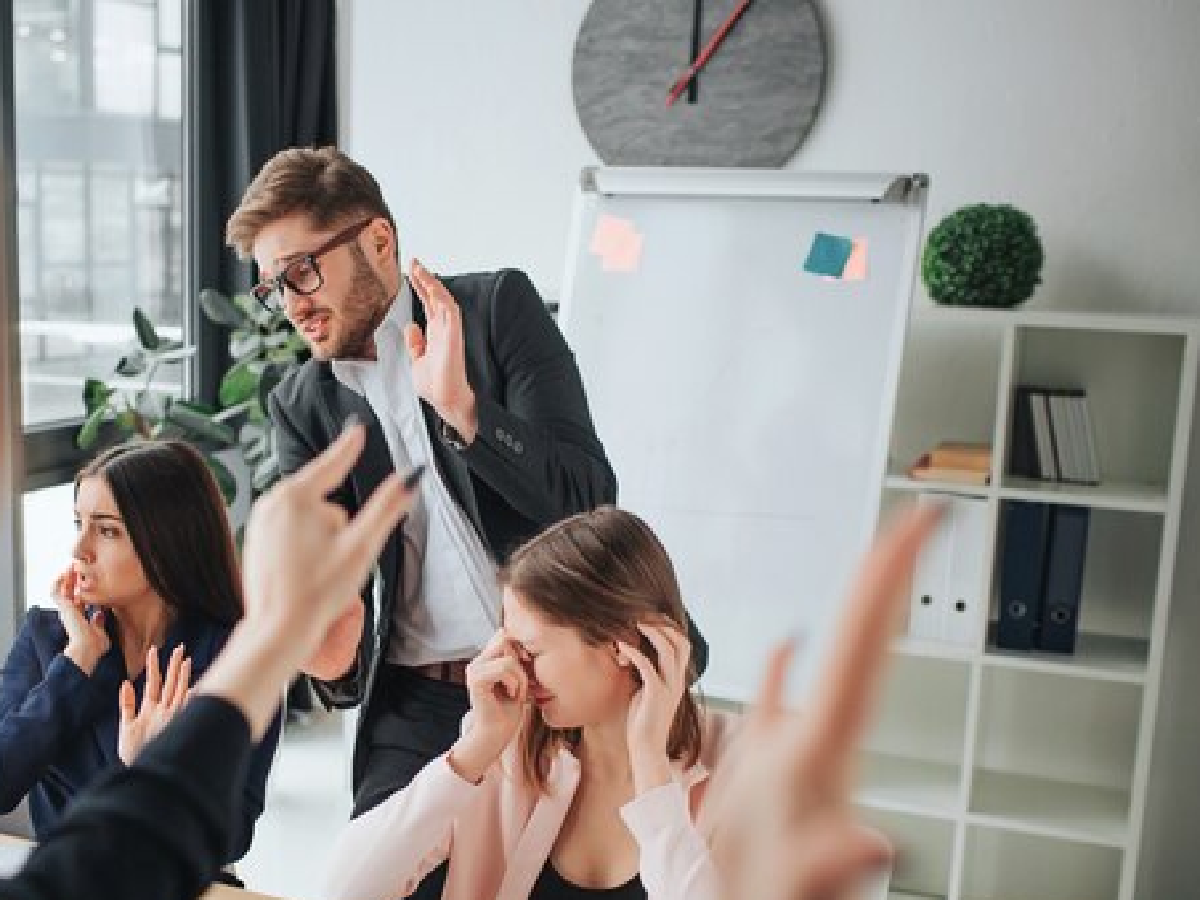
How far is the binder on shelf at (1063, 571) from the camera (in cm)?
305.7
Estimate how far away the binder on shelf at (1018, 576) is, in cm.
307.6
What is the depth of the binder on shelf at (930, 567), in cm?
313.1
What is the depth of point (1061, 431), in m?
3.084
